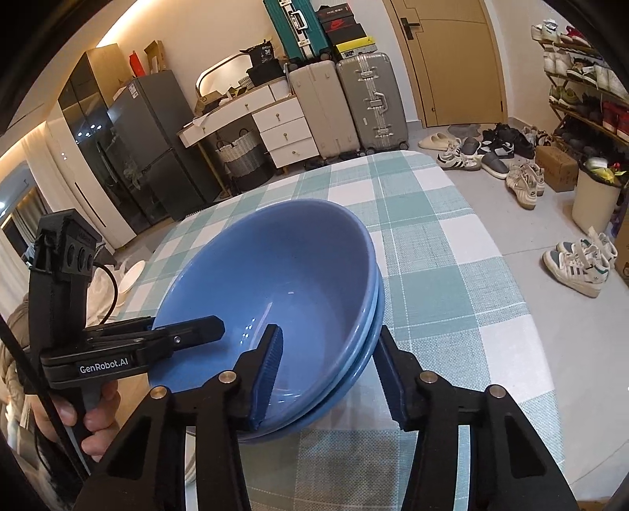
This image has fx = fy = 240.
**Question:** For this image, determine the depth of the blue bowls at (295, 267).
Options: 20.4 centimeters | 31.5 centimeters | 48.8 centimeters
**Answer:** 20.4 centimeters

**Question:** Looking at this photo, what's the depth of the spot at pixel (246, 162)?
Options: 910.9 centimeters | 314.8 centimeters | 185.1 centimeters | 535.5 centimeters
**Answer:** 185.1 centimeters

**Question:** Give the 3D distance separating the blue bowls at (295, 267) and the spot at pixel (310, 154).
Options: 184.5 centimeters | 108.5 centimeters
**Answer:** 184.5 centimeters

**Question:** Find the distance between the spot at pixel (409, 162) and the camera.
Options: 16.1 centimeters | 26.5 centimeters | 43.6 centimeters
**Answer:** 43.6 centimeters

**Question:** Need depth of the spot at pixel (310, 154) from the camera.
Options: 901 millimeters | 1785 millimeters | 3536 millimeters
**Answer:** 1785 millimeters

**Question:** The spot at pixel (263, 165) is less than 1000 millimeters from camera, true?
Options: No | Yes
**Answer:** No

